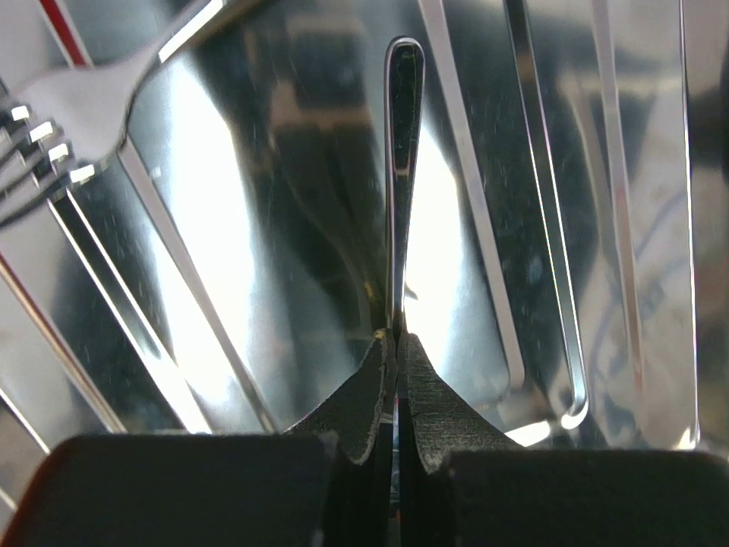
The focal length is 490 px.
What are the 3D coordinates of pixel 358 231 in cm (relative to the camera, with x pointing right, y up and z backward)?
(-0.2, 1.2, -14.4)

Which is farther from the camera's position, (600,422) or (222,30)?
(600,422)

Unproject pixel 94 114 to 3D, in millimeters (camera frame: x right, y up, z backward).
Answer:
(-66, 39, -126)

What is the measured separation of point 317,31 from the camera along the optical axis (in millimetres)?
123

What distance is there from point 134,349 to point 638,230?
160mm

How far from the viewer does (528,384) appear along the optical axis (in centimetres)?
17.0

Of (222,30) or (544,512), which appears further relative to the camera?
(222,30)

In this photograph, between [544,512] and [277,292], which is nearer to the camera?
[544,512]

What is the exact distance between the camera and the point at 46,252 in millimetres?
139

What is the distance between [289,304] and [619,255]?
0.106 metres

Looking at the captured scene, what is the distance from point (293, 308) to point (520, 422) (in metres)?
0.093

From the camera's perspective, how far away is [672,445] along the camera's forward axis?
187 millimetres

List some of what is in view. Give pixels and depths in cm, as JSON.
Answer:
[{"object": "steel tray", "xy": [638, 227], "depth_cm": 15.0}, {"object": "fork", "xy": [45, 126], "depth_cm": 12.6}, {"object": "slim silver utensil", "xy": [402, 171], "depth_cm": 13.8}]

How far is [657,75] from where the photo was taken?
0.133 m

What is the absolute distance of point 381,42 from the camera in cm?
12.5

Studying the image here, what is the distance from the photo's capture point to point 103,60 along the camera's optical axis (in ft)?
0.400

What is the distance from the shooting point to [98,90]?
0.124 meters
